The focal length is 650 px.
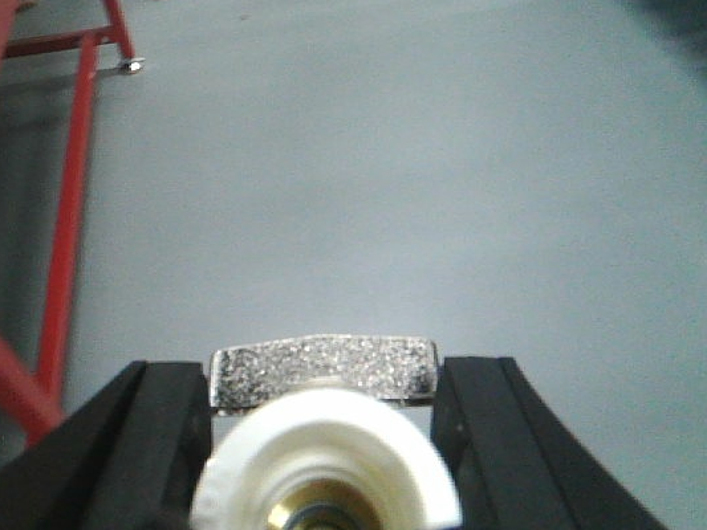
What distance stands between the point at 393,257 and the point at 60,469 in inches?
54.01

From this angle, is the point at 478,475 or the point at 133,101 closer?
the point at 478,475

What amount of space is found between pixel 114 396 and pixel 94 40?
182.2 centimetres

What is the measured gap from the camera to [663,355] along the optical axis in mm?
1334

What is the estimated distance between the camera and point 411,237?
1505mm

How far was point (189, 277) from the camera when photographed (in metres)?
1.450

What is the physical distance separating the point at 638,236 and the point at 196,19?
144.9 centimetres

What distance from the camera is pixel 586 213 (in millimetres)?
1535

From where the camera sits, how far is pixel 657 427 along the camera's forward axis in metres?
1.252

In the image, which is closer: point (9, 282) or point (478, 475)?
point (478, 475)

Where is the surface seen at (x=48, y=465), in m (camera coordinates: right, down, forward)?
(-0.053, 0.035, 0.112)

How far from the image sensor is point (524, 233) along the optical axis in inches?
59.24

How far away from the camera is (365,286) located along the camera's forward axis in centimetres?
143.1

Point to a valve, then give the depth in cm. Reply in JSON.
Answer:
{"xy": [322, 451], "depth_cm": 18.5}

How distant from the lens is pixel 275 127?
172.2 cm

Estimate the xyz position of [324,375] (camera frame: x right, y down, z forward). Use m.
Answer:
(-0.011, 0.040, 0.238)

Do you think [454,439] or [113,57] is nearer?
[454,439]

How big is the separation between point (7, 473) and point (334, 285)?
1.320 meters
